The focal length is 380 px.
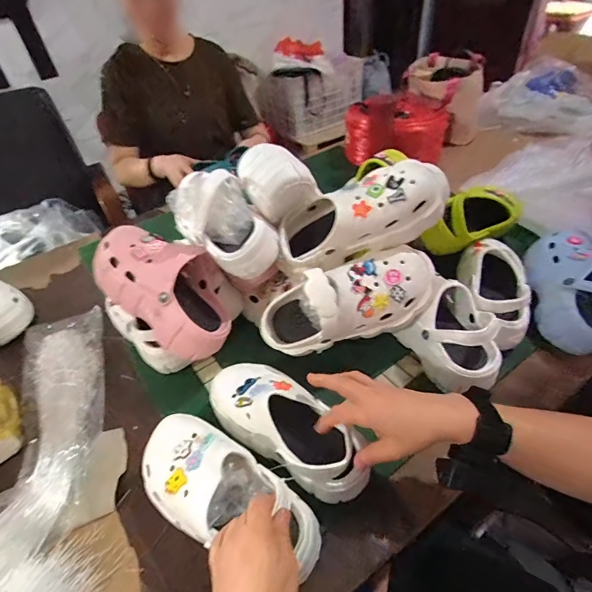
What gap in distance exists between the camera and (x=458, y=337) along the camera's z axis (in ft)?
1.753

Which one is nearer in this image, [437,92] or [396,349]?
[396,349]

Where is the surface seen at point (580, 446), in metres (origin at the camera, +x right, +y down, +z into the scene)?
(0.300, 0.159, 0.403)

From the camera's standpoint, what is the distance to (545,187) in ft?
2.912

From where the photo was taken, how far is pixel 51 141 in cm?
129.4

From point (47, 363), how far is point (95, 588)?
1.247 ft

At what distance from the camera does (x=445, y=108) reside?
1.071m

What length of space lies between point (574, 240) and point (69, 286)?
1061mm

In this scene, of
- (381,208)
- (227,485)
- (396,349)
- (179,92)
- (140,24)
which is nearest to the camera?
(227,485)

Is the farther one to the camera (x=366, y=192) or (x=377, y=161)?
(x=377, y=161)

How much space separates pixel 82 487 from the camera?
51.6 centimetres

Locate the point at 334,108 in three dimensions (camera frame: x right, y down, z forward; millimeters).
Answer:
(240, -1156, 2351)

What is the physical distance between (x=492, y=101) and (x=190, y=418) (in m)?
1.239

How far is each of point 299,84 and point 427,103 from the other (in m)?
1.463

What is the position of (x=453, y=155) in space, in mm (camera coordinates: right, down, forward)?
(534, -476, 1295)

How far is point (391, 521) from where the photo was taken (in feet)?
1.571

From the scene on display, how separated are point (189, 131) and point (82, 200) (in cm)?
52.9

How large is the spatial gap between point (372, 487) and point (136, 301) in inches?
16.57

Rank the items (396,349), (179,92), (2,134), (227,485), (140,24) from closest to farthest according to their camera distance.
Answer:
(227,485), (396,349), (140,24), (179,92), (2,134)

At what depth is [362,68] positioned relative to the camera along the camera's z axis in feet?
8.028

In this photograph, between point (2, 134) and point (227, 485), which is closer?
point (227, 485)

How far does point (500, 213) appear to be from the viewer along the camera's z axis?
0.735 metres

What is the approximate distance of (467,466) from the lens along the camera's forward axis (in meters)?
0.403
